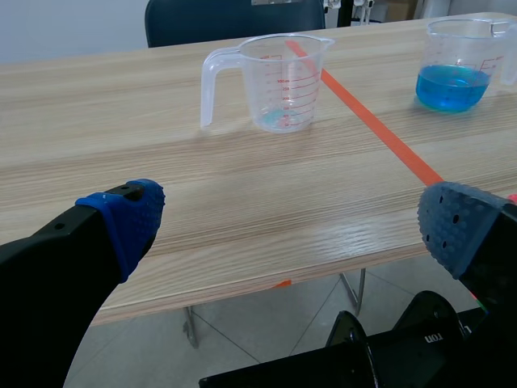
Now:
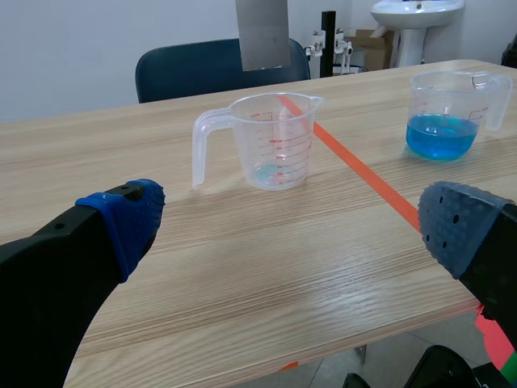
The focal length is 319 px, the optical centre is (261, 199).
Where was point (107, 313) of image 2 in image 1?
hidden
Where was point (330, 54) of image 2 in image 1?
[349, 7]
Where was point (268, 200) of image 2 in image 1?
[273, 142]
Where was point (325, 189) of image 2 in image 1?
[329, 134]
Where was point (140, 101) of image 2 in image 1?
[150, 46]
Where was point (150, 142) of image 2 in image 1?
[160, 85]
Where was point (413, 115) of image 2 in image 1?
[425, 65]
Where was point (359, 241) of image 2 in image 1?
[357, 181]
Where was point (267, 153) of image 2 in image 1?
[274, 94]
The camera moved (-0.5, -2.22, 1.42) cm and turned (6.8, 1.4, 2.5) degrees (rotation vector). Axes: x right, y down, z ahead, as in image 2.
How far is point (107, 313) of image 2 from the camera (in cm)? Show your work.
Same point in image 1: hidden, so can't triangulate
Depth ≈ 23.4 cm
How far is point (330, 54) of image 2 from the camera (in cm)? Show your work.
Same point in image 1: (349, 7)
Lens distortion: small
Corrected for the turn = (349, 7) rotated by (-6.8, -1.4, -2.5) degrees = (329, 53)
Parallax in x = 329 - 330 = -1 px, too small to triangulate
Depth ≈ 205.8 cm
